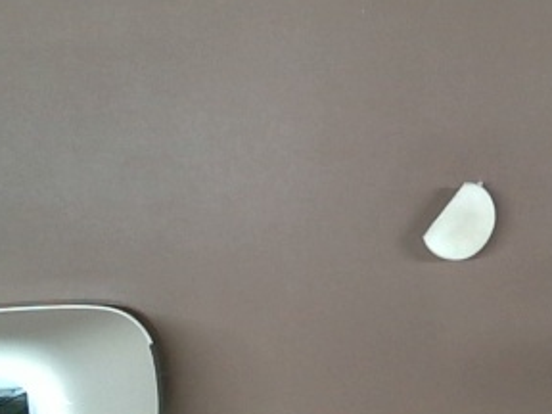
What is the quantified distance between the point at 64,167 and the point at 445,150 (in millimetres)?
314

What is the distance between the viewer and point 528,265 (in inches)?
22.97

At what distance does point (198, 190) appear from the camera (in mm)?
628

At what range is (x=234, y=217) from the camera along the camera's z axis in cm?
62.3

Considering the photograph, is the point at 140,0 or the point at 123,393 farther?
the point at 140,0

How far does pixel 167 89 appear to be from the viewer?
2.074 feet

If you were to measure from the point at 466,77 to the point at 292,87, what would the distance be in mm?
141

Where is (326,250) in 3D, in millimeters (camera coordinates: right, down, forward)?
(43, 36, 611)

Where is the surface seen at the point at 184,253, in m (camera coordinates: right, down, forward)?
(-0.073, 0.040, 0.630)

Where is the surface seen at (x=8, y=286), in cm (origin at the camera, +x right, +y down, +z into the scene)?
(-22.2, 6.8, 65.5)

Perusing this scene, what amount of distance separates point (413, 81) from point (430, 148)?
5.6 cm

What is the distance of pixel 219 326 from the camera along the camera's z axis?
0.625m

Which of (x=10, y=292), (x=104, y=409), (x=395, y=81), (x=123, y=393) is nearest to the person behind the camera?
(x=104, y=409)

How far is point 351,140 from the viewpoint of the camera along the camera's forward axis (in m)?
0.607

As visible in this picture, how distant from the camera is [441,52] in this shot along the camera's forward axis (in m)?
0.595

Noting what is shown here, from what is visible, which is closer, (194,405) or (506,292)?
(506,292)

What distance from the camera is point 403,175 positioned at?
23.64 inches

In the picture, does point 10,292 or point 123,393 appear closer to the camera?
point 123,393

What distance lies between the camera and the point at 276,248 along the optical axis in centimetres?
61.7

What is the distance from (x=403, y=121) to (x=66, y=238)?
0.970 feet

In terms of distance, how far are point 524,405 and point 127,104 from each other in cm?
41.0

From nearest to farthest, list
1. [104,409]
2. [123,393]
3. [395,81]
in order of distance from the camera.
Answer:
1. [104,409]
2. [123,393]
3. [395,81]

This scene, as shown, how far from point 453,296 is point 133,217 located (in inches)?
10.70
